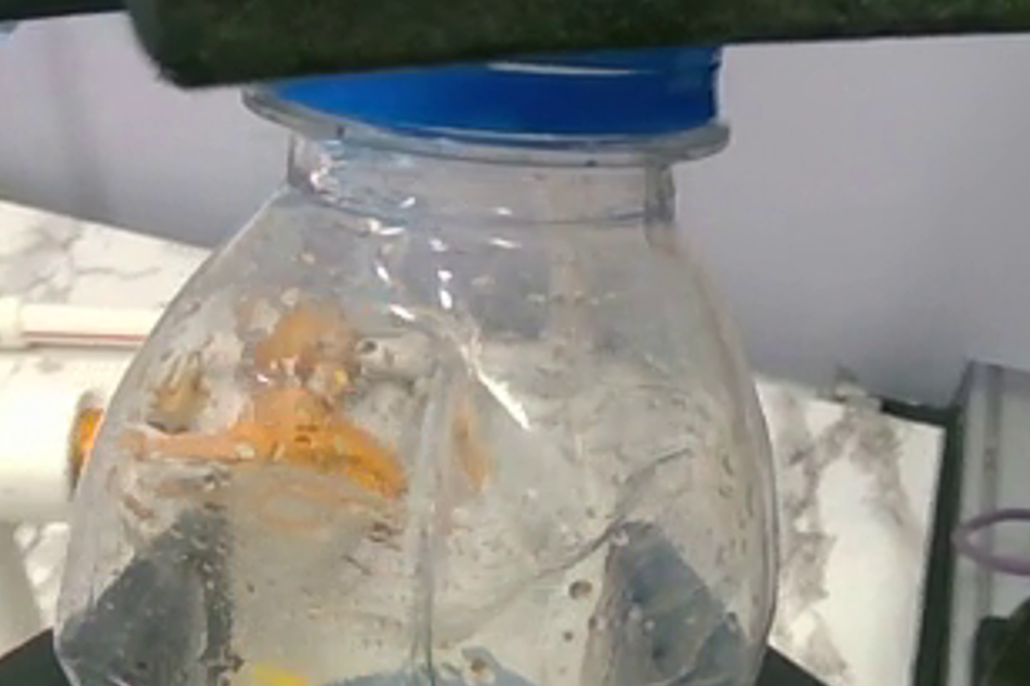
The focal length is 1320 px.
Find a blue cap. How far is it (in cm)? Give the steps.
Location: (620, 92)
Edges: (317, 113), (714, 89)
Size in the image = √((714 − 317)² + (113 − 89)²) = 398 px
Physical size ≈ 2.4 cm
Distance from the camera = focal length × physical size ÷ size in the image = 1320 × 2.4 ÷ 398 = 8.0 cm
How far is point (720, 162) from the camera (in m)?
0.807
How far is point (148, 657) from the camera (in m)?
0.087
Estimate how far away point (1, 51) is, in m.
0.937
